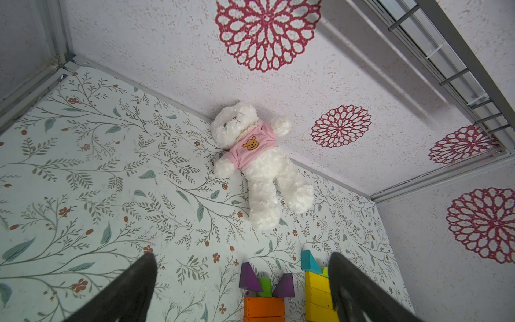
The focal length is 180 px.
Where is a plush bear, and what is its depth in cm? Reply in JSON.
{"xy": [240, 132], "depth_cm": 43.9}
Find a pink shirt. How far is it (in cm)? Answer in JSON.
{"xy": [258, 141], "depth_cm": 44.0}
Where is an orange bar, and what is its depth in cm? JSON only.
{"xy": [260, 306], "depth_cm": 33.9}
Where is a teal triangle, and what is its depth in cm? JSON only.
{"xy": [308, 263], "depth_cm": 42.9}
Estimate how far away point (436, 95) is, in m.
0.458
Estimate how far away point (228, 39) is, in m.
0.392
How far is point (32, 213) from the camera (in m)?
0.259
